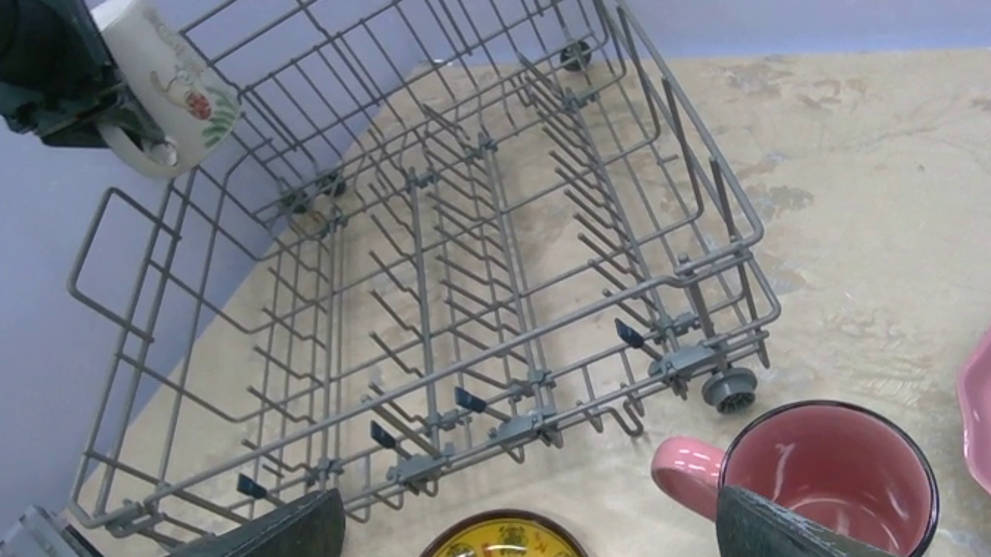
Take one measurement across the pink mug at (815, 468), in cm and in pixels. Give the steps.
Physical size ≈ 11.8 cm
Endpoints: (668, 440), (936, 492)
Size in pixels = √((936 − 668)² + (492 − 440)²) = 273 px
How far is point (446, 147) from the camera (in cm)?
70.3
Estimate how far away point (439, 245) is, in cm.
65.4
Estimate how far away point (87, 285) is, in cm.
65.6
